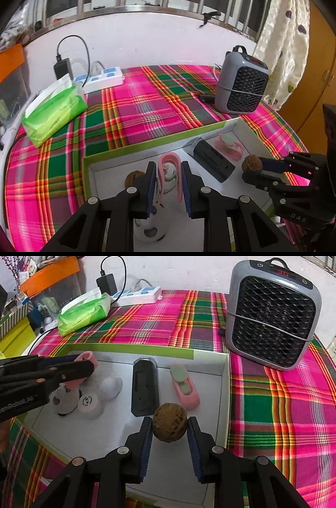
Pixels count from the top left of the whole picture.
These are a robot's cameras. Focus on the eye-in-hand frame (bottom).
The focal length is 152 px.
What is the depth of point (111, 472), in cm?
6.0
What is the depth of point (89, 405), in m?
0.14
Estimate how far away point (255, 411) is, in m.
0.14
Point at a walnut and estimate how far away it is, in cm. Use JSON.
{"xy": [169, 426], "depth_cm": 10.4}
